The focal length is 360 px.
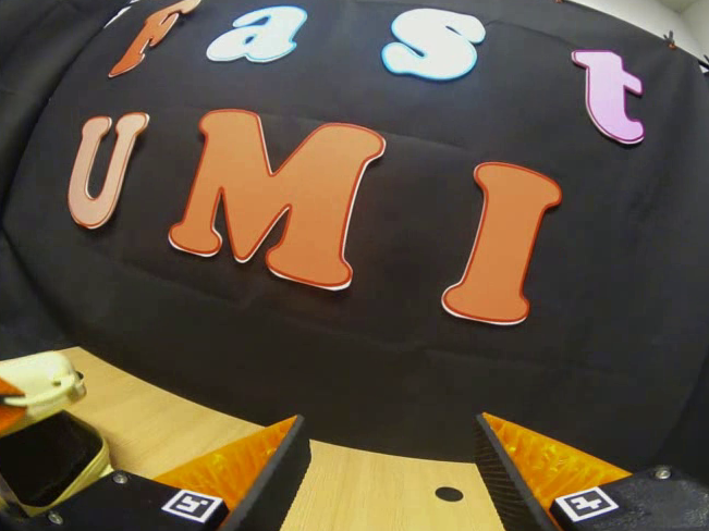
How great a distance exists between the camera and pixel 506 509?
80 mm

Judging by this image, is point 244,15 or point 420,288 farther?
point 244,15

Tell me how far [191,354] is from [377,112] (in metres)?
0.624

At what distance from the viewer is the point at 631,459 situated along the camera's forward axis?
462 mm

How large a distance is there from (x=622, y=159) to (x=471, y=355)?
50.5 cm

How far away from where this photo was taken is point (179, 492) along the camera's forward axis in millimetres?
69

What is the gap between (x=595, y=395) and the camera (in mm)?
492

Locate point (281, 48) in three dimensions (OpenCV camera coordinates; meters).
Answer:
(-0.171, -0.527, 0.612)

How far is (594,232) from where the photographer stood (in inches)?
19.68

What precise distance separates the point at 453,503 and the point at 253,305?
0.495 meters

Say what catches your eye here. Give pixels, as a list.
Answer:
- open suitcase (93, 459)

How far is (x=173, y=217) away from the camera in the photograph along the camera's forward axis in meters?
0.611

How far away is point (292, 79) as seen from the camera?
59.5 cm

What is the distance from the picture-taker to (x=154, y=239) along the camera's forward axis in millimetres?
621

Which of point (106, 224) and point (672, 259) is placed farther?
point (106, 224)

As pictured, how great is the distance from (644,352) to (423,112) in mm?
650

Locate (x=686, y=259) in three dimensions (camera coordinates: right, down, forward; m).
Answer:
(0.645, -0.013, 0.458)
